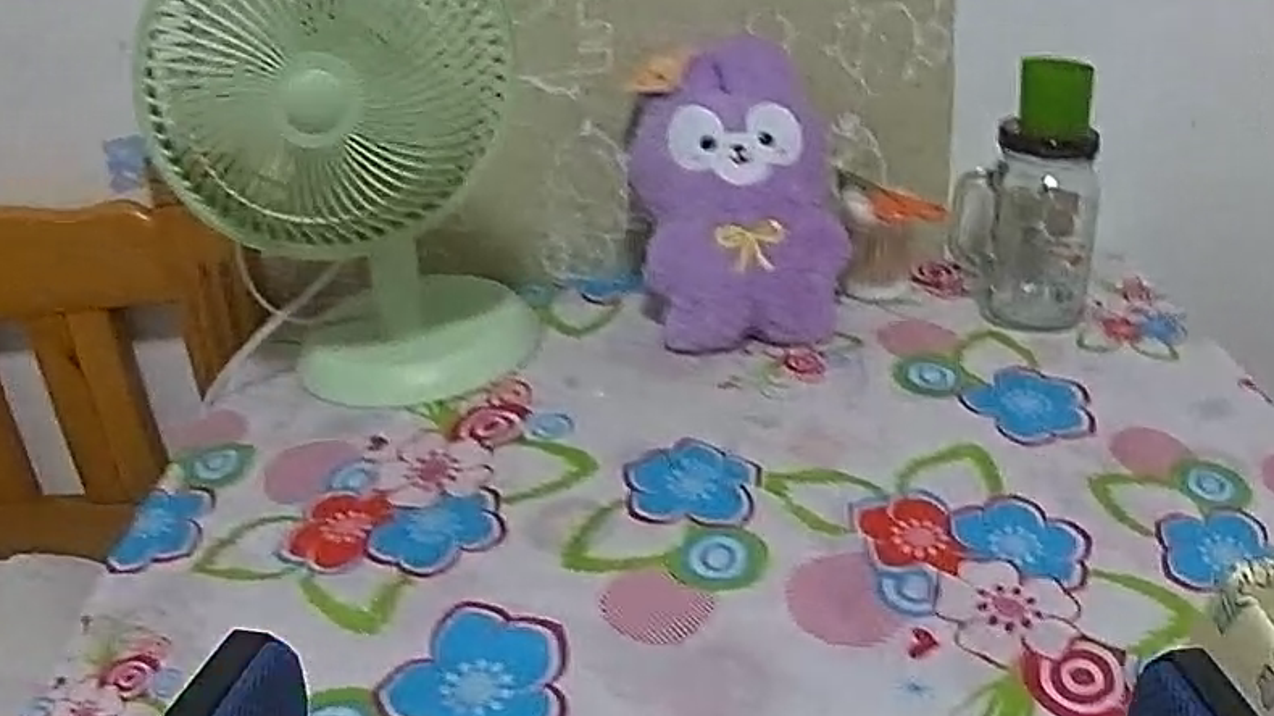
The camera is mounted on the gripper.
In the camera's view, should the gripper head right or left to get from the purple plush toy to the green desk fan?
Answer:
left
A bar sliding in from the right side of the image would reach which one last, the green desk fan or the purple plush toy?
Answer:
the green desk fan
